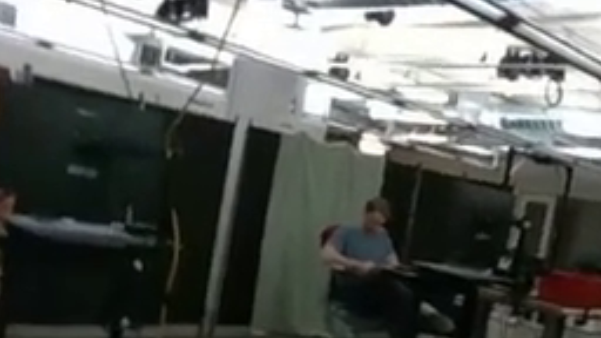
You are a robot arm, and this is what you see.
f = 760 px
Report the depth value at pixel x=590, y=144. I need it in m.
5.477 m
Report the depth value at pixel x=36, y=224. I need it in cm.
322.1 cm
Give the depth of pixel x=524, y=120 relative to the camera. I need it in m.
5.649 m
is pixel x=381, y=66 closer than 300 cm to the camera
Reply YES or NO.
NO
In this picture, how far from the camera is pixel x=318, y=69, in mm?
6122 mm
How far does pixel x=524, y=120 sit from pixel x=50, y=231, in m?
3.693 m
